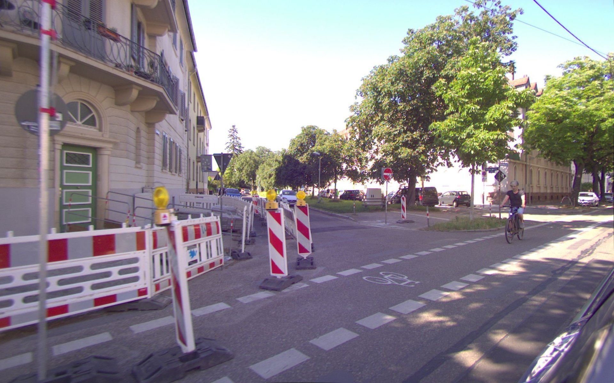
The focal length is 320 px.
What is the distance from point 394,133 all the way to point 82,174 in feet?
57.9

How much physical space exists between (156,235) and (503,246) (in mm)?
8414

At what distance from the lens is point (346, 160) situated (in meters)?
31.3

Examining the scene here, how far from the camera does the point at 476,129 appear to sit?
12.9 metres

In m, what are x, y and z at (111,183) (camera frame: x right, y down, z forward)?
(-5.76, -0.14, 9.56)

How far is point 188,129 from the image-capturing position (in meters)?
25.6

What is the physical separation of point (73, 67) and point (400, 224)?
13829 millimetres

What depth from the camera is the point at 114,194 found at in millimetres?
9584

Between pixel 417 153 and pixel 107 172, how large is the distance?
656 inches

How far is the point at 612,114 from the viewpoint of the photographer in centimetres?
2257

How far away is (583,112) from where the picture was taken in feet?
77.7

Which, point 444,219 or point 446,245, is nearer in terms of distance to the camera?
point 446,245

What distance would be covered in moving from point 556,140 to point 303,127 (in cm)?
2465

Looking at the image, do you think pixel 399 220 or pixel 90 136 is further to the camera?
pixel 399 220

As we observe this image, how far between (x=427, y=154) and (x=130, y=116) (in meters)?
17.4

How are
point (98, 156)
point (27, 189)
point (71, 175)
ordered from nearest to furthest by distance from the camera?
point (27, 189) → point (71, 175) → point (98, 156)

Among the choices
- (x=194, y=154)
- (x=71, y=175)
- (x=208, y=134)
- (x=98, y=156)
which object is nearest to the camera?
(x=71, y=175)

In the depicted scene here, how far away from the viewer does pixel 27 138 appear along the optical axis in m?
7.47

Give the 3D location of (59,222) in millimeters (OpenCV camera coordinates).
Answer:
(-6388, 878, 8337)

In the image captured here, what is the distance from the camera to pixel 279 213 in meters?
5.14

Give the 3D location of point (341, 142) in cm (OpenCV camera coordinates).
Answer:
(377, -424, 3093)

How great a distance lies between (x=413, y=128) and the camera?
839 inches
